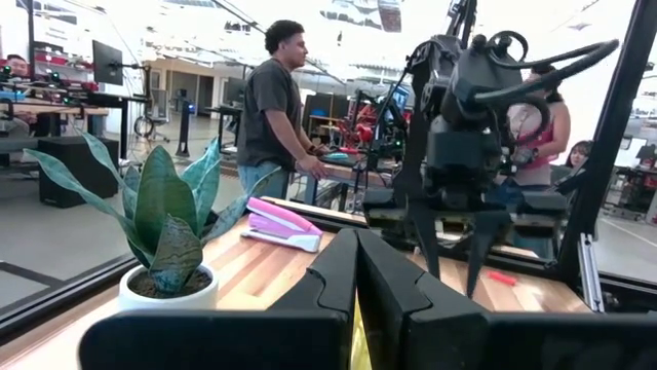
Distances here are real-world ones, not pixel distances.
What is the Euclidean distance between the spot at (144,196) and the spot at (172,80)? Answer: My estimate is 16.8 ft.
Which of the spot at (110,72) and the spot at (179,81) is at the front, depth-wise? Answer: Looks like the spot at (110,72).
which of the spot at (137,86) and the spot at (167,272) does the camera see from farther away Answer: The spot at (137,86), by depth.
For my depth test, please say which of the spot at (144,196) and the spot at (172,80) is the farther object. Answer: Looks like the spot at (172,80).
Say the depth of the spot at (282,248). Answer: It's about 2.1 ft away.
